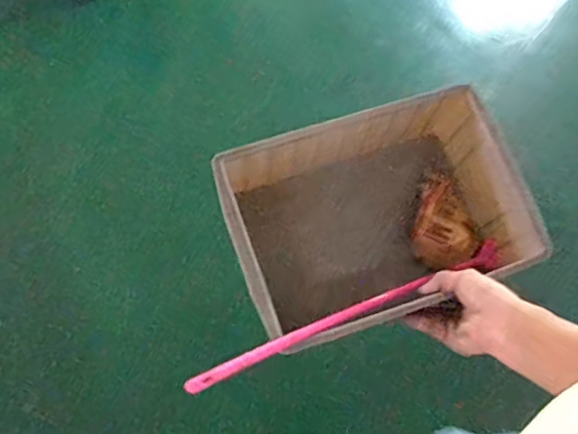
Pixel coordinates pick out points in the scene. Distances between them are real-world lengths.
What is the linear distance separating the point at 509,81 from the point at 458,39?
24.6 cm

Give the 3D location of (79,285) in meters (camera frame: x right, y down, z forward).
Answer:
(-0.588, 0.192, 1.659)

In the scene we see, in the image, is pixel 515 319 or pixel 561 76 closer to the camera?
pixel 515 319

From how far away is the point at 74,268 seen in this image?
5.422 feet

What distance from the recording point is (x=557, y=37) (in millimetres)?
1960

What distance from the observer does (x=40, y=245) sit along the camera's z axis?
63.71 inches

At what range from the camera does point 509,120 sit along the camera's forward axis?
7.123 feet

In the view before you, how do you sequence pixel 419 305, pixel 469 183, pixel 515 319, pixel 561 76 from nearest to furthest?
pixel 515 319 < pixel 419 305 < pixel 469 183 < pixel 561 76

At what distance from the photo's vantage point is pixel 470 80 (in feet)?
6.797

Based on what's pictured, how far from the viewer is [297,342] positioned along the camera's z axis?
52.7cm

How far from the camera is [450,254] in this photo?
2.113ft

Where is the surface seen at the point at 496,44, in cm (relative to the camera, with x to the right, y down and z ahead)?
(70.3, -58.3, 196.8)

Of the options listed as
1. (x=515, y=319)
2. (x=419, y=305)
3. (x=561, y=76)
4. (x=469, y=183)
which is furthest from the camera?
(x=561, y=76)

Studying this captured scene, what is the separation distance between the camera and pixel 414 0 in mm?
2043

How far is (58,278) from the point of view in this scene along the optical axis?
5.294ft

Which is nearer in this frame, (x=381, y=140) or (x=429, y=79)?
(x=381, y=140)

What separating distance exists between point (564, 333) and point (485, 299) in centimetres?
6.9

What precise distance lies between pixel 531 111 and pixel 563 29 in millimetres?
303

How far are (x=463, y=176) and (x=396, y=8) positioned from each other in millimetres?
1576

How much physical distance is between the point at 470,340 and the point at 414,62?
1.837 m

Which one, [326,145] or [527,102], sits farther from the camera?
[527,102]

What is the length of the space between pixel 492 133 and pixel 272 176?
25.0 centimetres

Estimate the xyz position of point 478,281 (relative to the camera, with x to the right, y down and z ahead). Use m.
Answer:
(0.172, 0.059, 0.527)
